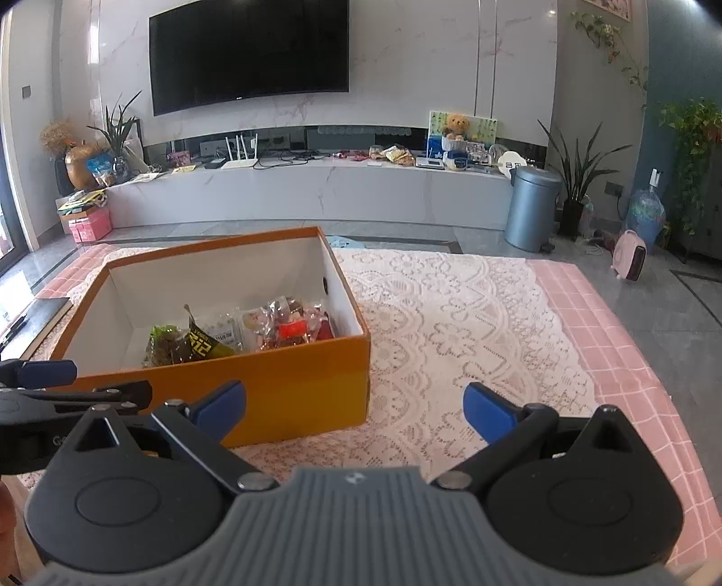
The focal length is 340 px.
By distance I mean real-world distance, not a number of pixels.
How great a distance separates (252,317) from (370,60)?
166.1cm

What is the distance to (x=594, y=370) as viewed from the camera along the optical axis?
1.177 ft

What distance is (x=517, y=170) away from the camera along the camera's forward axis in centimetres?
142.9

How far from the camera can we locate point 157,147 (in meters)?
1.77

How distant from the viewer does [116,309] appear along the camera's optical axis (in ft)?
1.20

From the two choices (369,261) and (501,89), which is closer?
(369,261)

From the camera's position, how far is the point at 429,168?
5.196 ft

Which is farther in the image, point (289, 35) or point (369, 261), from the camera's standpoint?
point (289, 35)

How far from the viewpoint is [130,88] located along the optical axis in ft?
4.75

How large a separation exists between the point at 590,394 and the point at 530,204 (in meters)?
1.35

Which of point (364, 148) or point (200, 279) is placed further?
point (364, 148)

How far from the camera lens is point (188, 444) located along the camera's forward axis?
6.5 cm

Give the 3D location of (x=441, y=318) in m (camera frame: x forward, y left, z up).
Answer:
(0.450, -0.114, -0.019)

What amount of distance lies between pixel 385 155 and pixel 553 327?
1.52 meters

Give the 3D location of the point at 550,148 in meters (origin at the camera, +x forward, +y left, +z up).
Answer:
(1.628, -1.155, 0.931)

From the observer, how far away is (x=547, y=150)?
1.64 m

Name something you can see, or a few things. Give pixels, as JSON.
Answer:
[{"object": "lace cloth", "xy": [474, 325]}]

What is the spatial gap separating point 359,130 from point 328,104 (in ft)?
0.77
